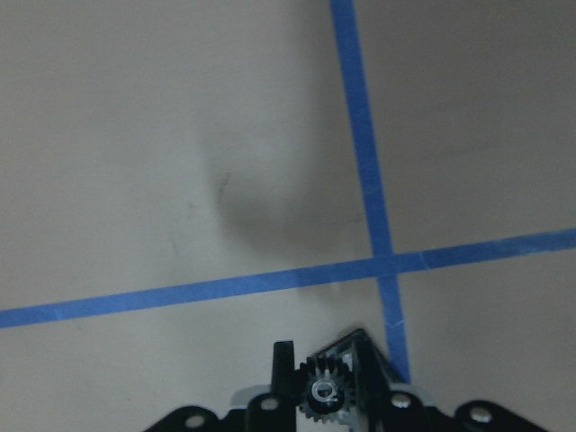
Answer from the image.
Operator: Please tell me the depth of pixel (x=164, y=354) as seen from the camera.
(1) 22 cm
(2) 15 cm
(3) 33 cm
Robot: 1
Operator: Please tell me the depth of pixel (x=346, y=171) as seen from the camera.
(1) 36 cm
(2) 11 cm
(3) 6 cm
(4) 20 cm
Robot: 4
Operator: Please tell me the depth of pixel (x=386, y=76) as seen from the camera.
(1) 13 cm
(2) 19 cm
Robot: 2
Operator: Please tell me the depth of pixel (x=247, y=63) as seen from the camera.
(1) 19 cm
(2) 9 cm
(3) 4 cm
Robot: 1
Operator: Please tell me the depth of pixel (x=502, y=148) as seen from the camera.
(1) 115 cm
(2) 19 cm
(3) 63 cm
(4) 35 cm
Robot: 2
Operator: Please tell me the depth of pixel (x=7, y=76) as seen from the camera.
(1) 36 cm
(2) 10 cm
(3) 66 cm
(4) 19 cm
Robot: 4
